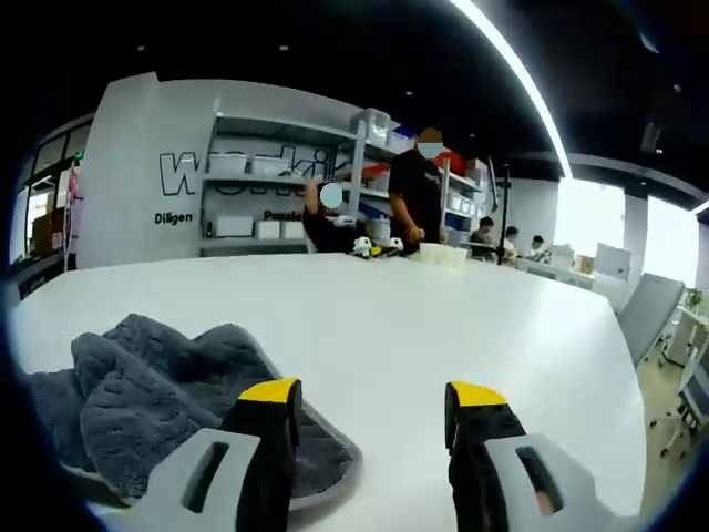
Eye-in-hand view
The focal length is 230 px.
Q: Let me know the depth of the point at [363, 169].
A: Approximately 9.6 feet.
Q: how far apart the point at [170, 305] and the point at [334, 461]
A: Roughly 1.4 feet in a straight line.
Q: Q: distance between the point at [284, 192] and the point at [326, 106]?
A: Straight line: 4.3 feet.
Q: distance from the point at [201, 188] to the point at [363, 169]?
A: They're about 6.9 feet apart.
